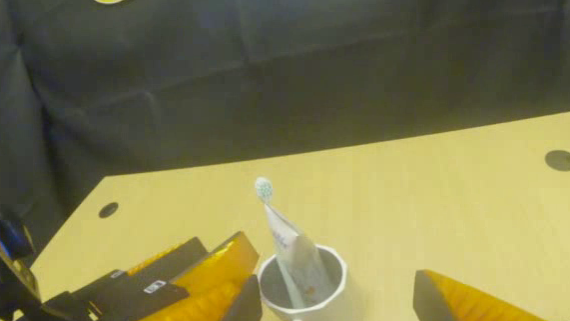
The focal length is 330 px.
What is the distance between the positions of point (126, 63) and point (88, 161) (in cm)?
42.9

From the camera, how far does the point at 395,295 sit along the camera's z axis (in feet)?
0.989

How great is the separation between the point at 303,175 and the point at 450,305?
0.448 m

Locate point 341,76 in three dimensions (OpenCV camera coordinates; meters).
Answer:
(0.108, -0.184, 0.599)

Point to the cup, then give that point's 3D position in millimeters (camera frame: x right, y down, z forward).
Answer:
(336, 313), at (36, 139, 228)

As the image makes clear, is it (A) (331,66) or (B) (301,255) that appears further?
(A) (331,66)

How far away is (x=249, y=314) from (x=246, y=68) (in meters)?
0.598

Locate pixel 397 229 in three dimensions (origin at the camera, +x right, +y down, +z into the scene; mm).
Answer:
(139, 101, 381)

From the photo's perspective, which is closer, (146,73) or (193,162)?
(146,73)

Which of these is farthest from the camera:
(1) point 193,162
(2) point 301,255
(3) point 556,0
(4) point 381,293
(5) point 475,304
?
(1) point 193,162

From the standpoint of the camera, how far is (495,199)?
35.8 centimetres

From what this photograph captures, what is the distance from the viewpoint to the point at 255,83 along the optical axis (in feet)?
2.171

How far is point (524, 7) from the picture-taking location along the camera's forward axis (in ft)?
1.332

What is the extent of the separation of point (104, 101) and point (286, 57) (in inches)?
21.90

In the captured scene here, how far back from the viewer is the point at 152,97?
0.755 metres

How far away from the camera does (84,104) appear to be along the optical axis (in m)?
0.819

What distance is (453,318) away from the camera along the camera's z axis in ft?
0.308

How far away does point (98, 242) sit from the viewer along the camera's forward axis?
1.753ft
